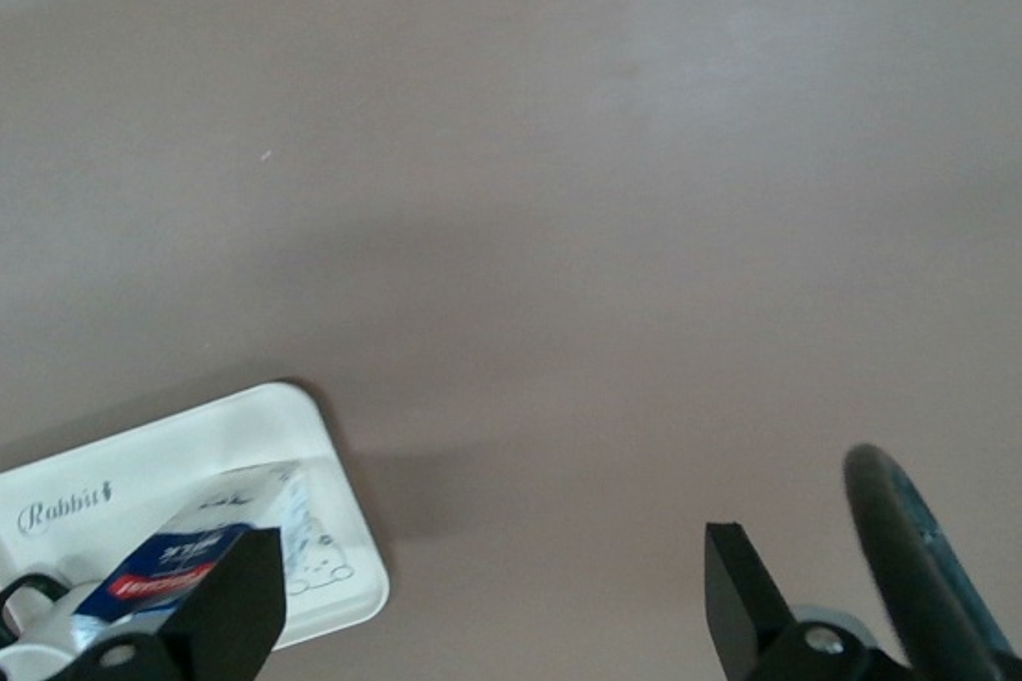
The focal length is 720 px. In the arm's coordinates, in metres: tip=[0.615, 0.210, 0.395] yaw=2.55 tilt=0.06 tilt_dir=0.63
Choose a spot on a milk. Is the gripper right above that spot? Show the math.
Milk: pixel (187, 560)
Spot straight below the gripper: (532, 265)
Gap right in the picture ≈ -0.211 m
Gap up in the picture ≈ -0.156 m
Picture right, in the arm's axes = (cos(yaw), sin(yaw)) = (cos(2.55), sin(2.55)) = (-0.830, 0.558)
Picture up, in the arm's axes = (-sin(yaw), cos(yaw)) = (-0.558, -0.830)
Move = gap right × picture right + gap up × picture up = -0.211 × (-0.830, 0.558) + (-0.156) × (-0.558, -0.830) = (0.262, 0.012) m
Goal = tip + move = (0.615, 0.210) + (0.262, 0.012) = (0.877, 0.222) m
Length of the move = √(0.262² + 0.012²) = 0.262 m
Lined up (within 0.02 m)? 0.262 ≥ 0.02, so no
